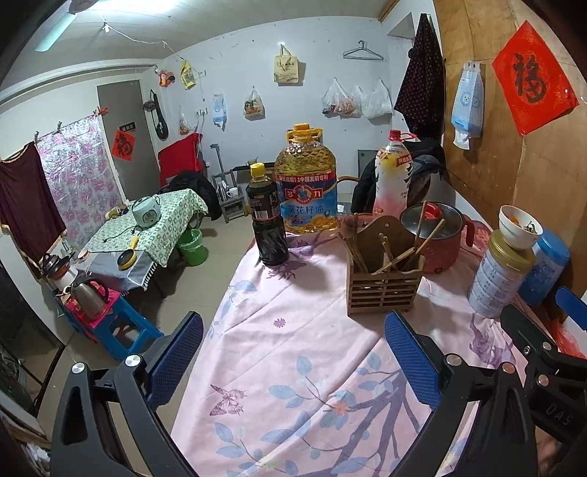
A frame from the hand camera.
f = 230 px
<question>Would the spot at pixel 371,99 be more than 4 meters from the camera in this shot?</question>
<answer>No.</answer>
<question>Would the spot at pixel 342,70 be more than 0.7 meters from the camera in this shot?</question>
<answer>Yes.</answer>
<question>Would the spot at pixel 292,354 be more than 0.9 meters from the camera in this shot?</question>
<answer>No.</answer>
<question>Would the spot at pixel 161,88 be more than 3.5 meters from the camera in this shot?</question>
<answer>No.</answer>
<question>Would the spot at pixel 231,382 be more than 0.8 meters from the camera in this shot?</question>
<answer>No.</answer>
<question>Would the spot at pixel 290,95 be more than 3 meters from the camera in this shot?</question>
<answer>No.</answer>
